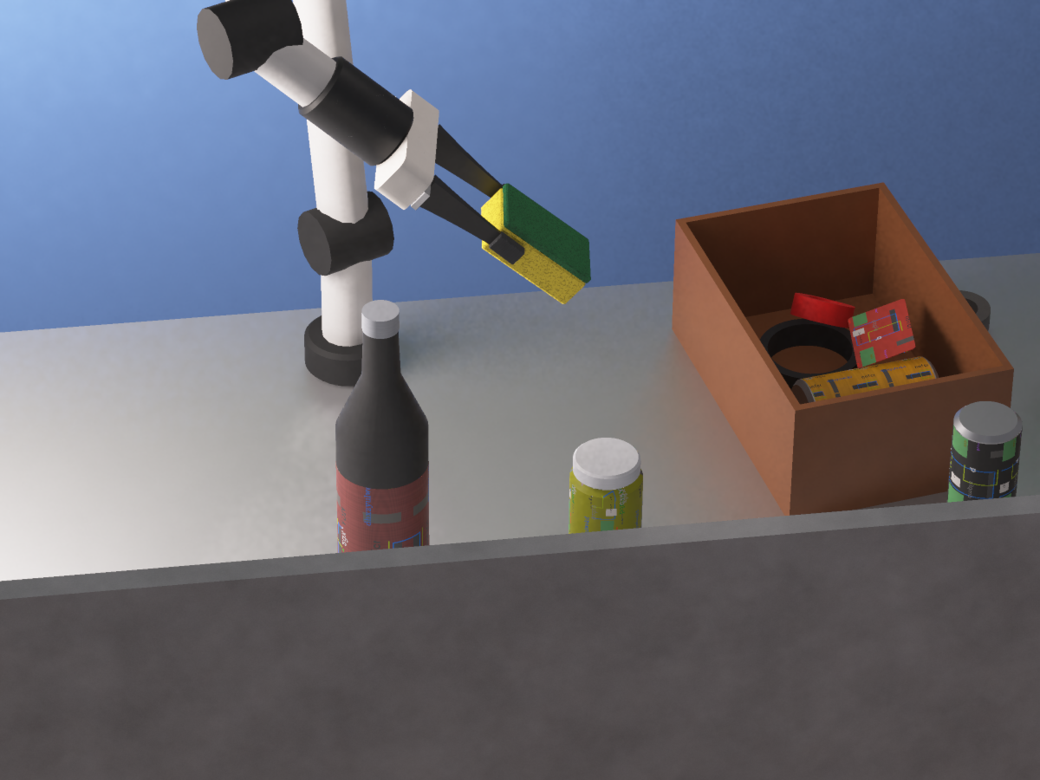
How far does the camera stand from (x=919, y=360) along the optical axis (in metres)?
4.004

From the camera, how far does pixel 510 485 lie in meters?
3.966

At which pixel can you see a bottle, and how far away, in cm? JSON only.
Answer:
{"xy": [381, 447], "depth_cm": 369.3}

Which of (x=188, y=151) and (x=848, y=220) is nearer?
(x=848, y=220)

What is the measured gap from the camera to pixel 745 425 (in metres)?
3.996

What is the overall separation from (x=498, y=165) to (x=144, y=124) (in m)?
0.356

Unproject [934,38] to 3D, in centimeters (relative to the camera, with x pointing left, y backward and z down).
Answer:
(-40.9, -450.4, -34.6)

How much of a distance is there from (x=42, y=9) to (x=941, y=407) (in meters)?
0.995

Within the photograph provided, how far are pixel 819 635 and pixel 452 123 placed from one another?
1.386m

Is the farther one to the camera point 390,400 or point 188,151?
point 188,151

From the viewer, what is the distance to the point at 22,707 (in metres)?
3.130

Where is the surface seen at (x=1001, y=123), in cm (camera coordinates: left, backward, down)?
(-48.2, -457.6, -26.7)

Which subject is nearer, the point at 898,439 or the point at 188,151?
the point at 898,439

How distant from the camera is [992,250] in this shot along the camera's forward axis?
4.668 metres

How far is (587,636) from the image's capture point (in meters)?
3.165

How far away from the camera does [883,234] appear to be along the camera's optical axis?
163.01 inches

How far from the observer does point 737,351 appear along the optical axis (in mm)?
3979

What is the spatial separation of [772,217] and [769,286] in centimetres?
7.6
